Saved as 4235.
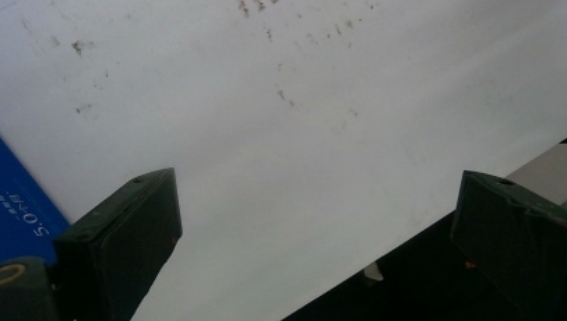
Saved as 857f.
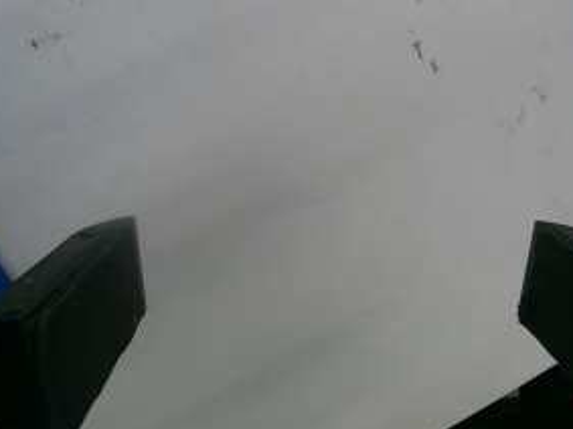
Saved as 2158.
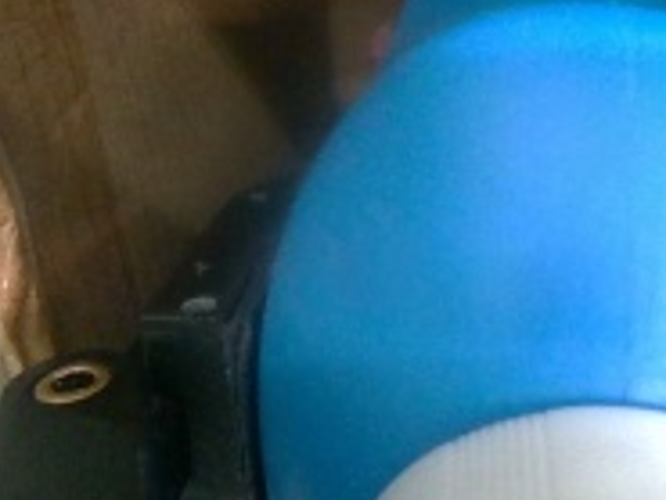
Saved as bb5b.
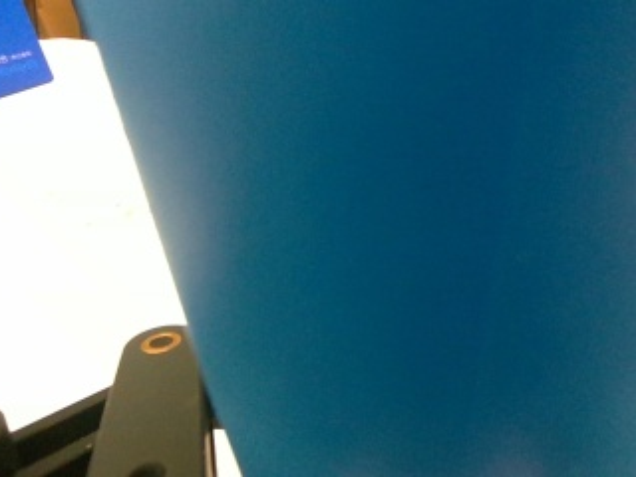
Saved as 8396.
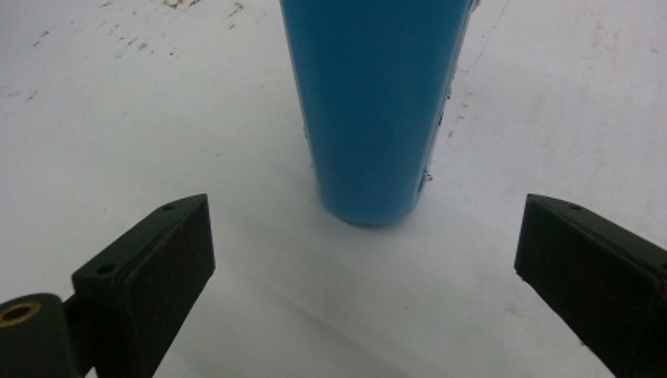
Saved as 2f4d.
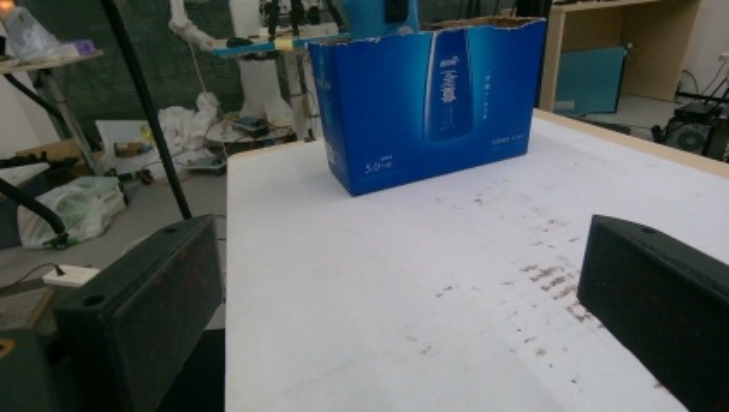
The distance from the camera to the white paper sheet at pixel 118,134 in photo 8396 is 18.1 centimeters.
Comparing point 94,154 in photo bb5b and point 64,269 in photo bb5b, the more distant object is point 94,154 in photo bb5b.
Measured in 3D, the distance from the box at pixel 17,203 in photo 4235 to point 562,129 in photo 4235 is 43.5 centimeters.
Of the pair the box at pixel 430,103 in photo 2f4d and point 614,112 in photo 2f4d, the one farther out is point 614,112 in photo 2f4d.
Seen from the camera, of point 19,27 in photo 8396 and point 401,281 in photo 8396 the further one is point 19,27 in photo 8396.
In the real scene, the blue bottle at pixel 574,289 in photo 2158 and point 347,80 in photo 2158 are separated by 17.2 centimeters, point to point.
